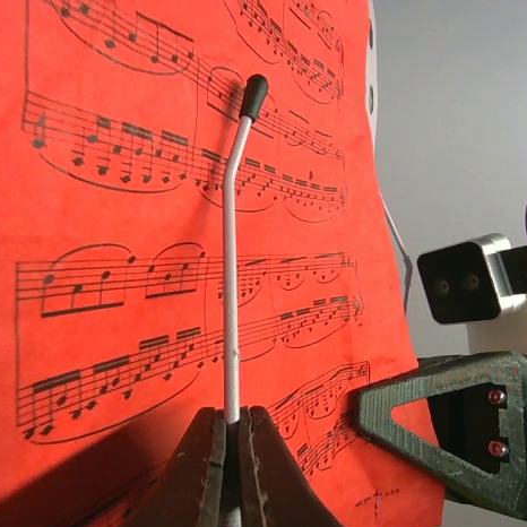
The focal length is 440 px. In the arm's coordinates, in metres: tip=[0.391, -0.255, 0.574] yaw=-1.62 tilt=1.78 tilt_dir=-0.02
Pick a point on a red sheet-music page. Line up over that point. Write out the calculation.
Red sheet-music page: pixel (51, 136)
Spot straight below the gripper: (230, 434)
Error right in the image ≈ -0.039 m
Error up in the image ≈ -0.009 m (measured parallel to the ground, though from here the point appears above the landing spot)
Image right, in the arm's axes = (cos(yaw), sin(yaw)) = (cos(-1.62), sin(-1.62)) = (-0.049, -0.999)
Image up, in the arm's axes = (-sin(yaw), cos(yaw)) = (0.999, -0.049)
Move = error right · image right + error up · image up = -0.039 · (-0.049, -0.999) + (-0.009) · (0.999, -0.049) = (-0.007, 0.039) m
Goal = tip + move = (0.391, -0.255) + (-0.007, 0.039) = (0.384, -0.216) m
Distance to move = √((-0.007)² + 0.039²) = 0.040 m
Lined up before the move (within 0.02 m)? 0.040 ≥ 0.02, so no
